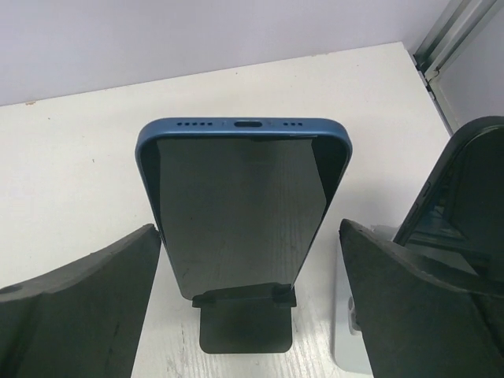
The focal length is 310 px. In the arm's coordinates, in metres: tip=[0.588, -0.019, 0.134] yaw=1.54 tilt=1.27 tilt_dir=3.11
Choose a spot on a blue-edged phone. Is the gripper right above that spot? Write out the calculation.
Blue-edged phone: pixel (240, 189)
Spot straight below the gripper: (250, 229)
Offset right in the image ≈ -0.003 m
Offset up in the image ≈ 0.004 m
Image right, in the arm's axes = (cos(yaw), sin(yaw)) = (cos(1.54), sin(1.54)) = (0.031, 1.000)
Image up, in the arm's axes = (-sin(yaw), cos(yaw)) = (-1.000, 0.031)
Move = offset right × image right + offset up × image up = -0.003 × (0.031, 1.000) + 0.004 × (-1.000, 0.031) = (-0.004, -0.003) m
Target = tip + move = (0.588, -0.019) + (-0.004, -0.003) = (0.584, -0.022) m
Distance to move = √((-0.004)² + (-0.003)²) = 0.005 m
Lined up (within 0.02 m)? 0.005 < 0.02, so yes
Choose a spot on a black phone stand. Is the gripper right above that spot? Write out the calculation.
Black phone stand: pixel (246, 319)
Spot straight below the gripper: (250, 229)
Offset right in the image ≈ -0.003 m
Offset up in the image ≈ -0.040 m
Image right, in the arm's axes = (cos(yaw), sin(yaw)) = (cos(1.54), sin(1.54)) = (0.031, 1.000)
Image up, in the arm's axes = (-sin(yaw), cos(yaw)) = (-1.000, 0.031)
Move = offset right × image right + offset up × image up = -0.003 × (0.031, 1.000) + (-0.040) × (-1.000, 0.031) = (0.040, -0.004) m
Target = tip + move = (0.588, -0.019) + (0.040, -0.004) = (0.628, -0.023) m
Distance to move = √(0.040² + (-0.004)²) = 0.040 m
Lined up (within 0.02 m)? 0.040 ≥ 0.02, so no
